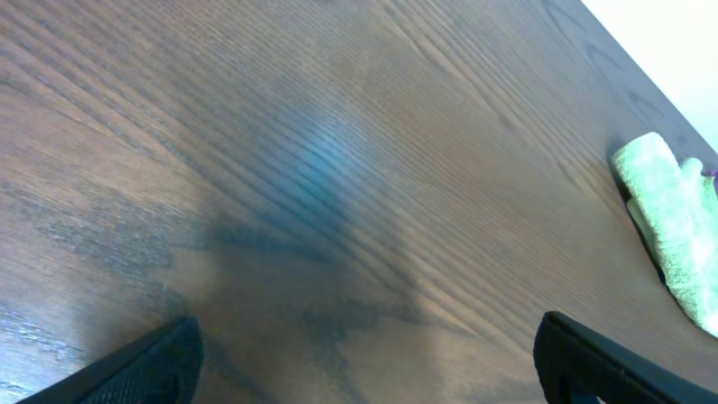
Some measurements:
To grab the green cloth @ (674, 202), do I steer left or right?
Options: right | left
right
How far forward of the tool tip is the green cloth, along the tool axis?
Options: 7.5 cm | 48.0 cm | 25.8 cm | 13.9 cm
25.8 cm
